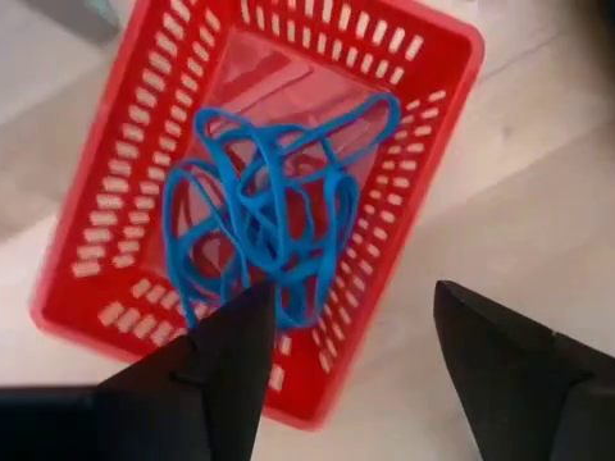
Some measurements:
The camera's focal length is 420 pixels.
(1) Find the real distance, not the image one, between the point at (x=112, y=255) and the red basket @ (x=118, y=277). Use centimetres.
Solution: 1.1cm.
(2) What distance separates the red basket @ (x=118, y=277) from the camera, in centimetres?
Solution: 18.3cm.
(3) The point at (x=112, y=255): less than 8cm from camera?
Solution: No.
